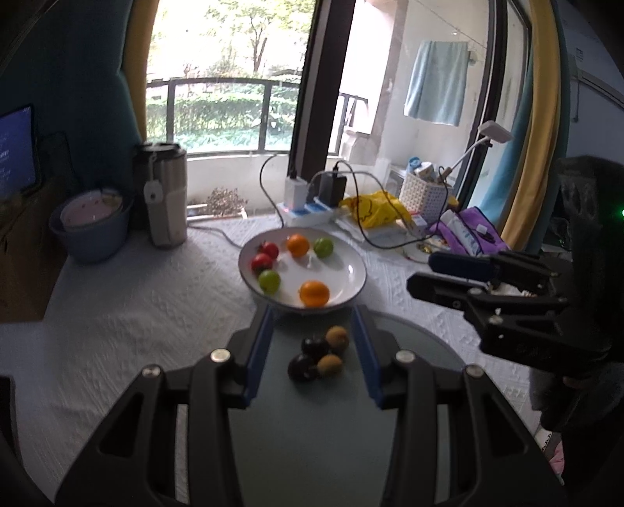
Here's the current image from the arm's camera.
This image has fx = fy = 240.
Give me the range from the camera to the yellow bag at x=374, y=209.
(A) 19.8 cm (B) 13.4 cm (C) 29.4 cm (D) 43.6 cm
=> (D)
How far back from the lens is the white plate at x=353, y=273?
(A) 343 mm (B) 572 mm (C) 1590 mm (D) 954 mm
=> (A)
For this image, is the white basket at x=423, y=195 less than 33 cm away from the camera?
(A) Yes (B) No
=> (B)
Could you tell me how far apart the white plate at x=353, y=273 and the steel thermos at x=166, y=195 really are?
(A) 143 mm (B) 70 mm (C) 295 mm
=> (C)
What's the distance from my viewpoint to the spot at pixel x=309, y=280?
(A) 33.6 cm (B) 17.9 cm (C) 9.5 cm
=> (A)
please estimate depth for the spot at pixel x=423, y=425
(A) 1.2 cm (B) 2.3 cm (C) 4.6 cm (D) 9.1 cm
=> (C)
